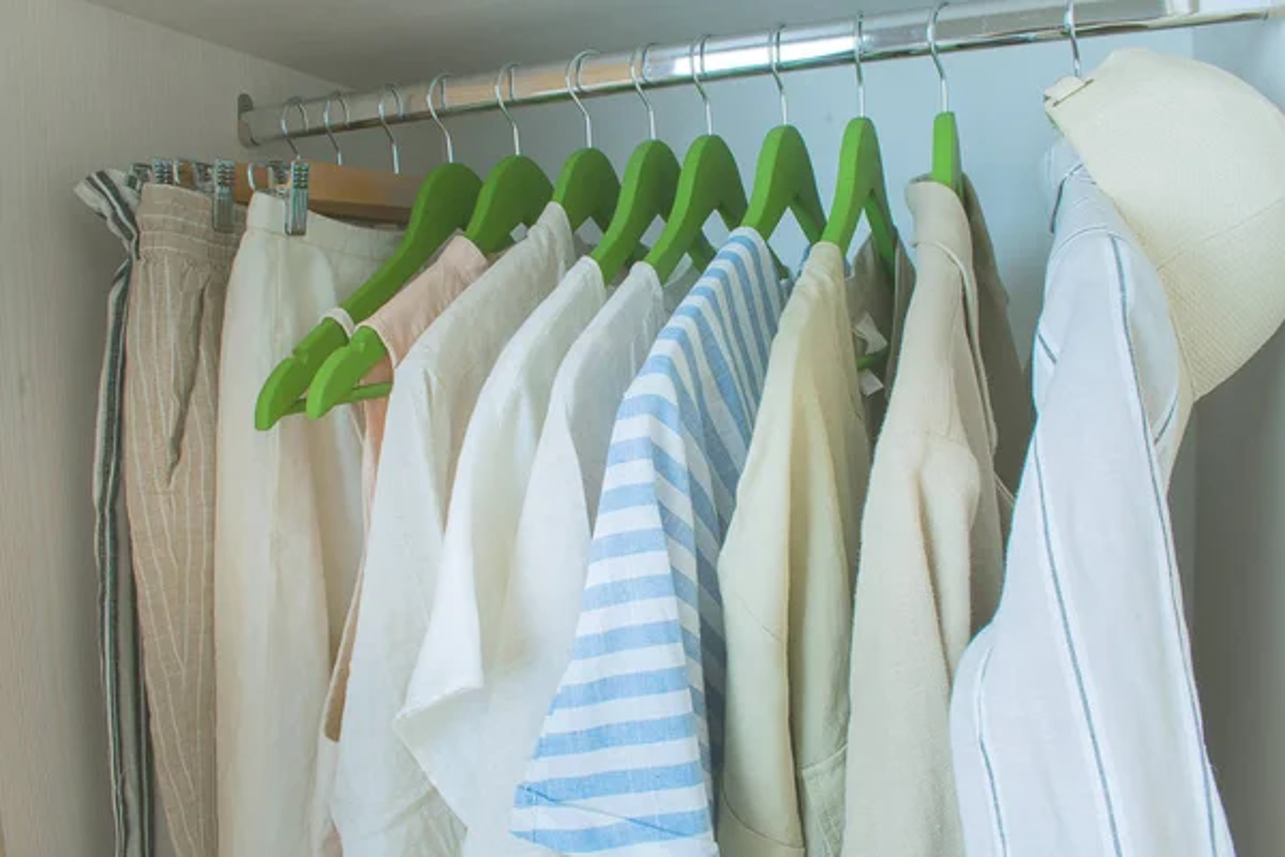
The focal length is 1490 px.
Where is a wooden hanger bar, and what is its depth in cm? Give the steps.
Pixel: (335, 191)
Edge pixels: (178, 174), (414, 200)
Span in the image = sqrt((414 - 178)**2 + (200 - 174)**2) = 237 px
Physical span ~ 18.7 cm
Depth = focal length * physical span / span in the image = 1490 * 18.7 / 237 = 117.6 cm
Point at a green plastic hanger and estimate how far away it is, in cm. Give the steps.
Pixel: (380, 288)
Edge pixels: (260, 429), (461, 168)
Span in the image = sqrt((461 - 260)**2 + (429 - 168)**2) = 329 px
Physical span ~ 24.3 cm
Depth = focal length * physical span / span in the image = 1490 * 24.3 / 329 = 110.1 cm
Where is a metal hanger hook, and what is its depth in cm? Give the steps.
Pixel: (857, 61)
Edge pixels: (857, 16), (862, 116)
Span in the image = sqrt((862 - 857)**2 + (116 - 16)**2) = 100 px
Physical span ~ 7.1 cm
Depth = focal length * physical span / span in the image = 1490 * 7.1 / 100 = 105.8 cm
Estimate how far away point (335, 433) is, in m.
1.11
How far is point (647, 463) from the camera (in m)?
0.84
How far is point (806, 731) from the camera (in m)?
0.87
